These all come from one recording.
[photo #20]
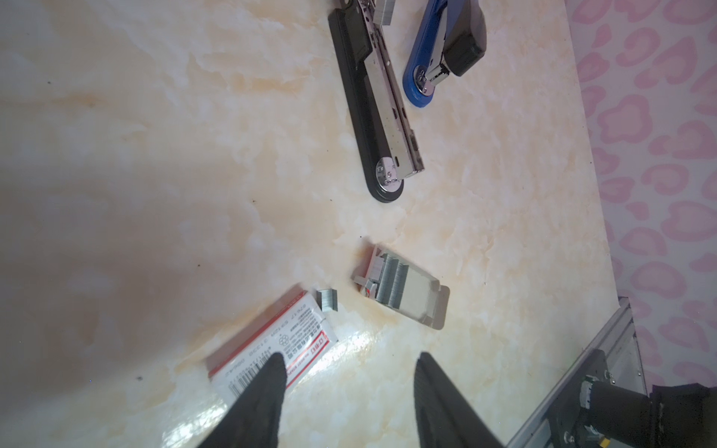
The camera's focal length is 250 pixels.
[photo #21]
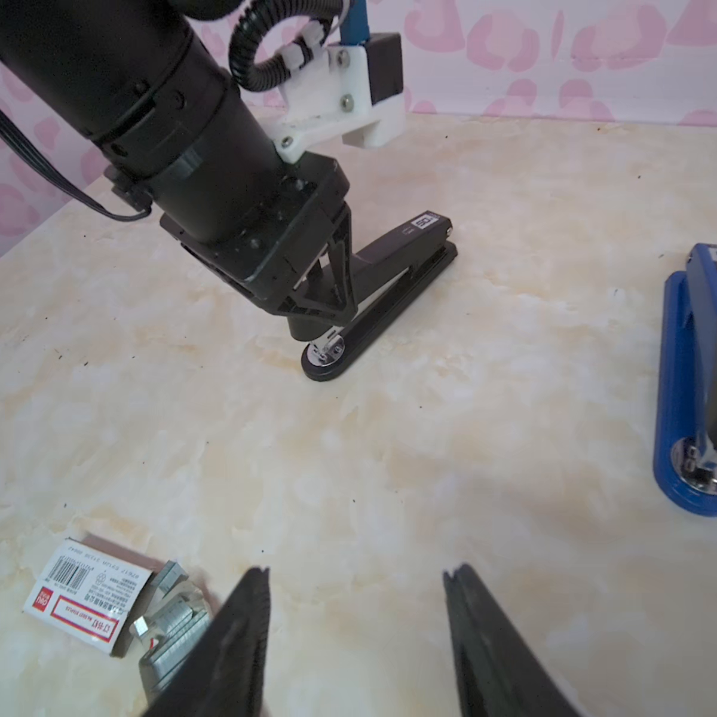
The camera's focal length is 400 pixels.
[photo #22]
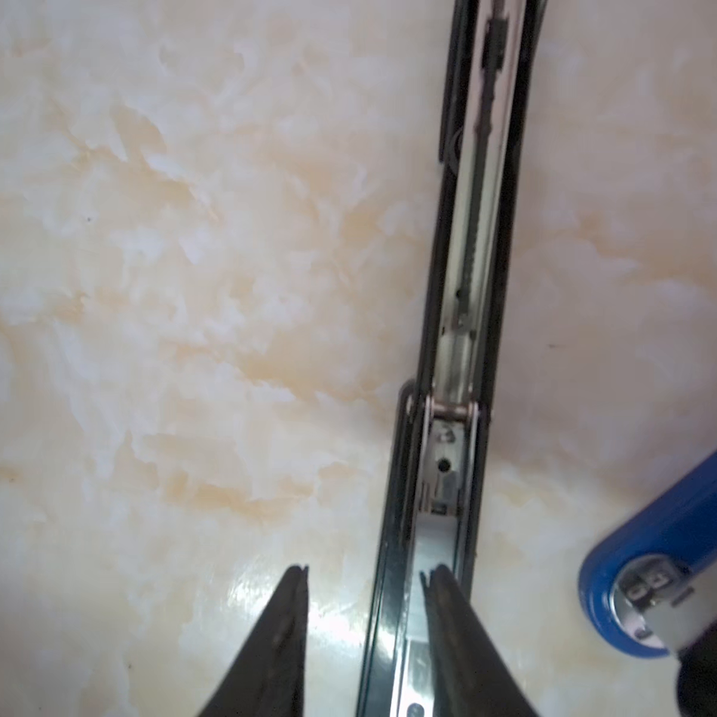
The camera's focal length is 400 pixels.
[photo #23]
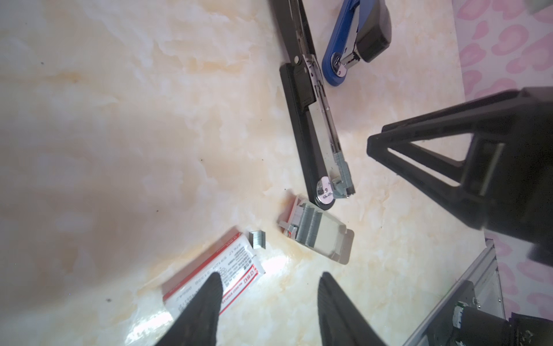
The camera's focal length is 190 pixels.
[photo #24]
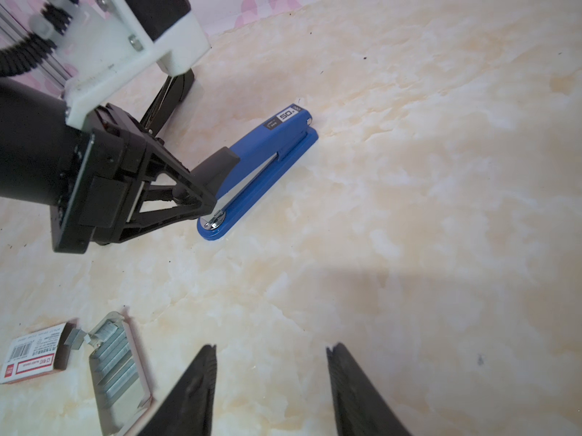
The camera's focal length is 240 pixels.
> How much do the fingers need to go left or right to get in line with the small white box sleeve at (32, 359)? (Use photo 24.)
0.226 metres left.
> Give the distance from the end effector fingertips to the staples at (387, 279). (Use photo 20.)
0.120 metres.
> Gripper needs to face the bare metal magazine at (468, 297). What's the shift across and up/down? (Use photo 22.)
0.034 metres right / 0.047 metres up.
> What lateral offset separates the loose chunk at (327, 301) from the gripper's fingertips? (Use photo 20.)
0.014 metres left.
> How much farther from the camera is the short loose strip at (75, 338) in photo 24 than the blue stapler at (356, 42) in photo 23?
0.036 metres.
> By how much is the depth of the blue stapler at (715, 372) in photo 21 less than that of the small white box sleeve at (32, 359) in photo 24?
0.052 metres.
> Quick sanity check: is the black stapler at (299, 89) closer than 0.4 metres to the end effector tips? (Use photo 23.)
Yes.
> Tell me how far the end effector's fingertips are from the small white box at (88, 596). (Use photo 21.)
0.211 metres.
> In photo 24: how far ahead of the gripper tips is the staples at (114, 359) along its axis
0.076 metres.
